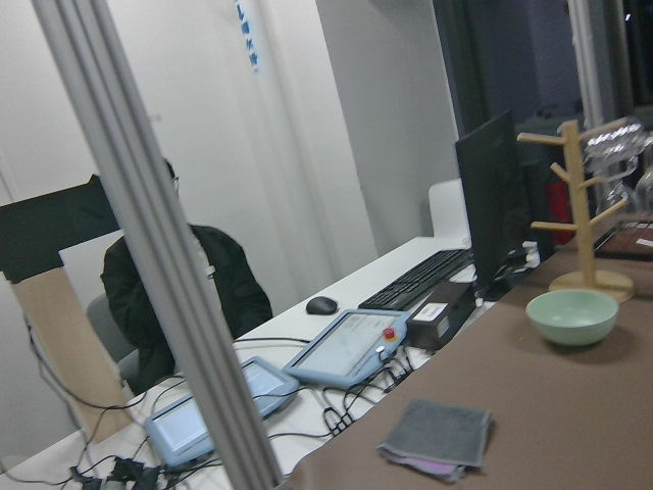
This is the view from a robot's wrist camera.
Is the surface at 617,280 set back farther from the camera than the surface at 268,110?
no
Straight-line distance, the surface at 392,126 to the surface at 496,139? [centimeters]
about 150.5 cm
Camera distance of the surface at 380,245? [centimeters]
about 256.9 cm
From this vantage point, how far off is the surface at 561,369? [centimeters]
about 73.3 cm
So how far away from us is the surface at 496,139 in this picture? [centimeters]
about 112.7 cm
